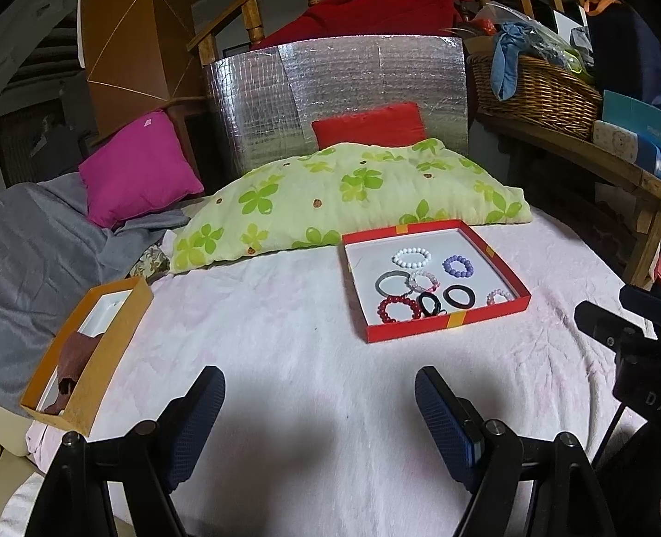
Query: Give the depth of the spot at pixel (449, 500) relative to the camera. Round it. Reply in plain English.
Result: From the viewpoint of this photo, the spot at pixel (449, 500) is 0.19 m away.
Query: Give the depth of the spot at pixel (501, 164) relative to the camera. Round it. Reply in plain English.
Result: From the viewpoint of this photo, the spot at pixel (501, 164) is 1.04 m away.
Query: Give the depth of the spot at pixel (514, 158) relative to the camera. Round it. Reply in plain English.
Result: From the viewpoint of this photo, the spot at pixel (514, 158) is 1.00 m away.
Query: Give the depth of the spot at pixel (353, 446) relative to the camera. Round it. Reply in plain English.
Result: From the viewpoint of this photo, the spot at pixel (353, 446) is 0.25 m away.
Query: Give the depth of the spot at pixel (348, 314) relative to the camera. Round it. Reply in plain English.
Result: From the viewpoint of this photo, the spot at pixel (348, 314) is 0.42 m away.
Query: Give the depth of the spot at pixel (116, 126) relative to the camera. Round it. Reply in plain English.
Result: From the viewpoint of this photo, the spot at pixel (116, 126) is 0.75 m away.
